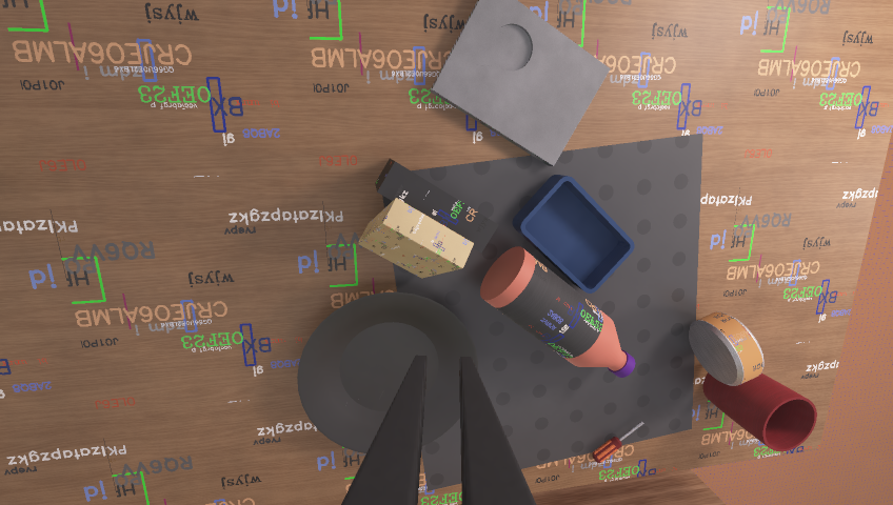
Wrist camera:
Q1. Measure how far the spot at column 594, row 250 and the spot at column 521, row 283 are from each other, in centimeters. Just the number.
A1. 13

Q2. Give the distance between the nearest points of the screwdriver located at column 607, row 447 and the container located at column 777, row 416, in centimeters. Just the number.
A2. 10

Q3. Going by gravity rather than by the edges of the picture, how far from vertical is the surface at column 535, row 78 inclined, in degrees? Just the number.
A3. 90

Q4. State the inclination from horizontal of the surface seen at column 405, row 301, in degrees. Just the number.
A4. 30

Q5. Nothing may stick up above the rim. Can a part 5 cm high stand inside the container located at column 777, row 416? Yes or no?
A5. Yes.

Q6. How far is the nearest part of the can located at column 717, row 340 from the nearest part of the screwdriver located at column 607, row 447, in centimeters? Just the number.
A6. 11

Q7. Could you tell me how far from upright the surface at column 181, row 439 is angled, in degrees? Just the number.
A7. 90

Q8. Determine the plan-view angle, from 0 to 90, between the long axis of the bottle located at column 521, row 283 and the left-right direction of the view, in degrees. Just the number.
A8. 39

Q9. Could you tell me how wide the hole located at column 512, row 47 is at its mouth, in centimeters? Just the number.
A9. 4

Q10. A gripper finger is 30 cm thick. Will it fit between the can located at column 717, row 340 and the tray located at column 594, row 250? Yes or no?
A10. No.

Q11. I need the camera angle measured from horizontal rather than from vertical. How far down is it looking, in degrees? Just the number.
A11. 73

